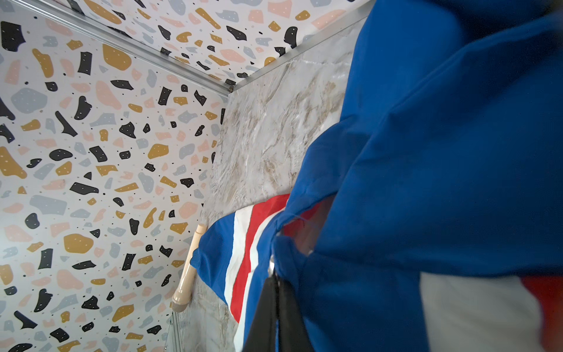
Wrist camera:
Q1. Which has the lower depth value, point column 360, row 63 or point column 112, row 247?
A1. Point column 360, row 63.

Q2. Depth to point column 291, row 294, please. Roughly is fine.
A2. Roughly 79 mm.

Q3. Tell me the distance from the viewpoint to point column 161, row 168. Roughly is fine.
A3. Roughly 638 mm.

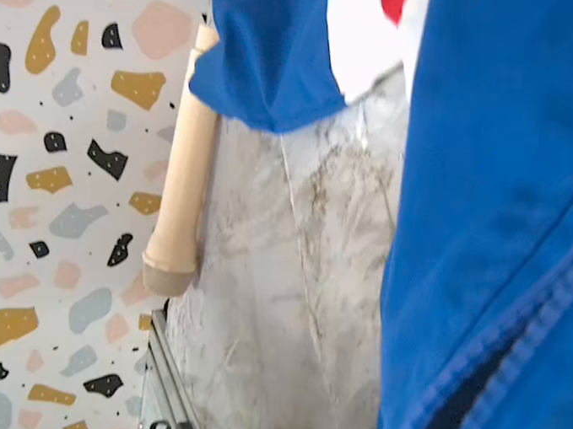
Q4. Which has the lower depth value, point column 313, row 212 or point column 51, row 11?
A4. Point column 313, row 212.

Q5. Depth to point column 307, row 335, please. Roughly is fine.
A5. Roughly 340 mm.

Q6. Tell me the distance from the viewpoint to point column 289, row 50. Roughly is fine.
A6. Roughly 343 mm.

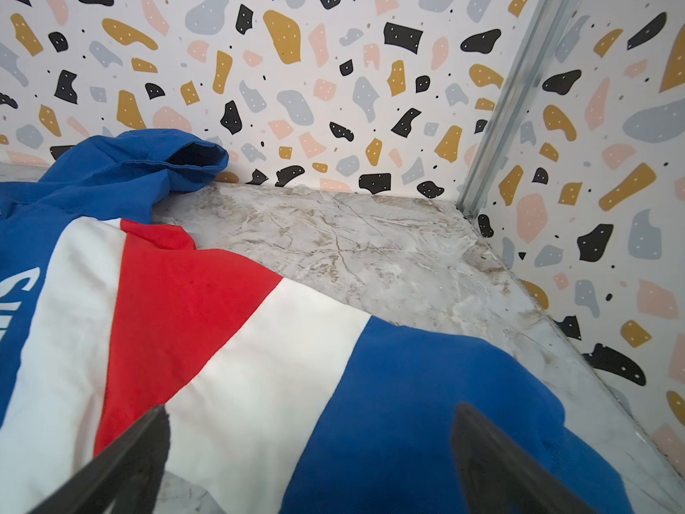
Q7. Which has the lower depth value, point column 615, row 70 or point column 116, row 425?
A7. Point column 116, row 425.

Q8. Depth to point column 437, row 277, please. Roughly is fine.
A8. Roughly 337 mm.

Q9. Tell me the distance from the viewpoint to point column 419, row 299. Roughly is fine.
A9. Roughly 305 mm.

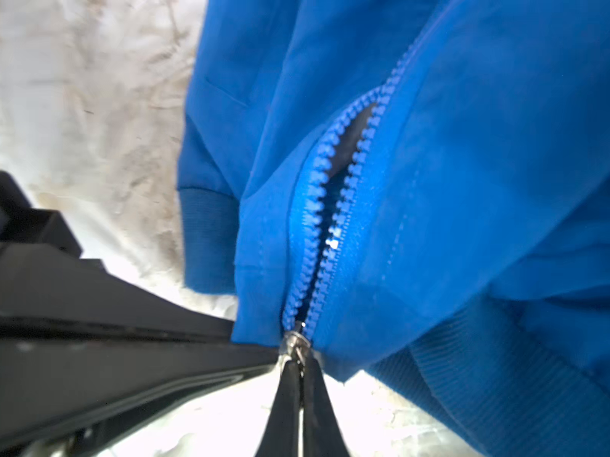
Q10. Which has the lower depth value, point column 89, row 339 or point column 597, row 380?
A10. Point column 89, row 339.

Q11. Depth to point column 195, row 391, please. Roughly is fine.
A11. Roughly 92 mm.

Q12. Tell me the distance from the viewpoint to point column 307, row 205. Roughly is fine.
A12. Roughly 74 mm.

